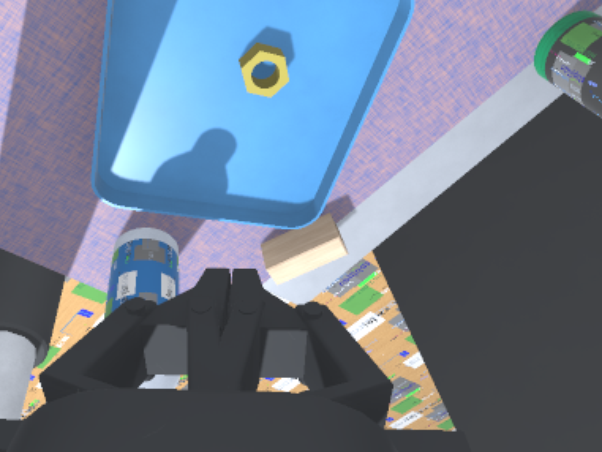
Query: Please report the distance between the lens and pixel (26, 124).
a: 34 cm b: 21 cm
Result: a
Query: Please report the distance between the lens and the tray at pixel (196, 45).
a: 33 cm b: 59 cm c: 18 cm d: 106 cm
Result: a
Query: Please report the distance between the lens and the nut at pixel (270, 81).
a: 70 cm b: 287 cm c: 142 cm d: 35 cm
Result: d
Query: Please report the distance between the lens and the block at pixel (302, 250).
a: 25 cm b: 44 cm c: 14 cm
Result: b
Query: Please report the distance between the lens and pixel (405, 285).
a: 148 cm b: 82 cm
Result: b
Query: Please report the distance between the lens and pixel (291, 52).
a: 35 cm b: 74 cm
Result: a
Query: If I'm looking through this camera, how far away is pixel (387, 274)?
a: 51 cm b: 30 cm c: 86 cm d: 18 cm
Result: c
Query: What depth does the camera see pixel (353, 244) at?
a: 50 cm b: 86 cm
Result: a
